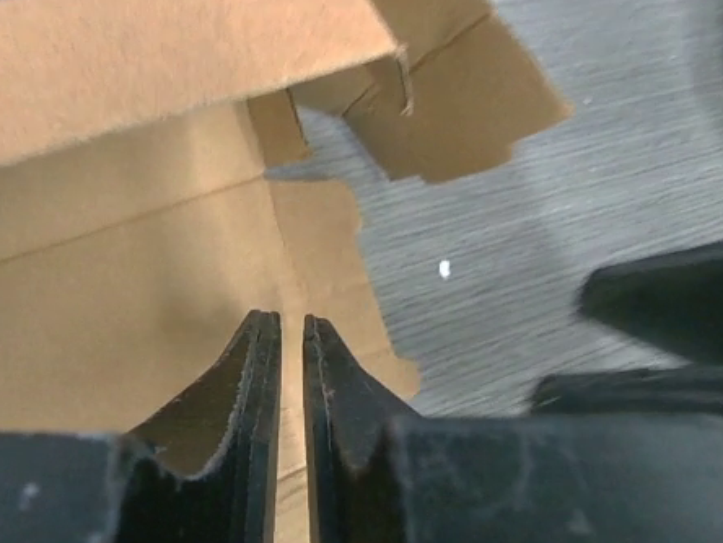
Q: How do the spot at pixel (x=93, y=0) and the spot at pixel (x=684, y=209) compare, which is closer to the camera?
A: Closer: the spot at pixel (x=93, y=0)
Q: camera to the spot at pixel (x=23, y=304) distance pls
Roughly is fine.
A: Close to 15 cm.
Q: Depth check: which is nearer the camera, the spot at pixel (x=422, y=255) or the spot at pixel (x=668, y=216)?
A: The spot at pixel (x=422, y=255) sits closer.
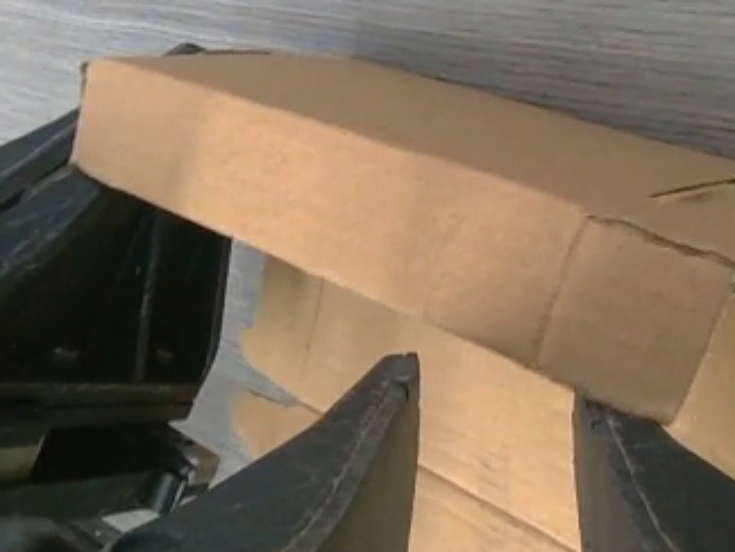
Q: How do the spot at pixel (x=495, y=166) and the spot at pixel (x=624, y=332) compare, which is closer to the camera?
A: Closer: the spot at pixel (x=624, y=332)
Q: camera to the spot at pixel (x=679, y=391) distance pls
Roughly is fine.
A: Close to 12 cm.
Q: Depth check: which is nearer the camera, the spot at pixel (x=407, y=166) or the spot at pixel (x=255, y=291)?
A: The spot at pixel (x=407, y=166) sits closer.
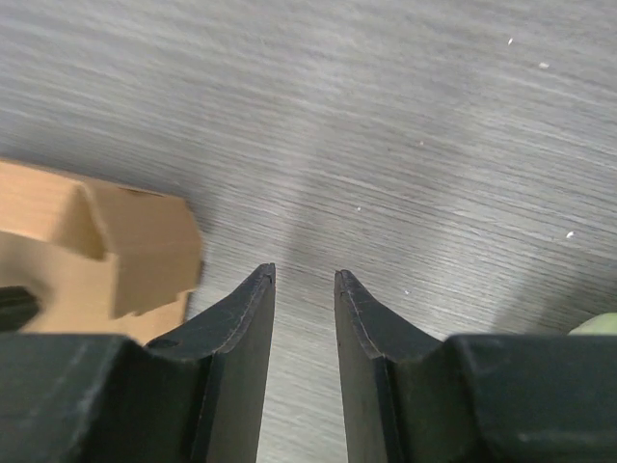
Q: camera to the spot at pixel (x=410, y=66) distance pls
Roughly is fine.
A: Close to 20 cm.
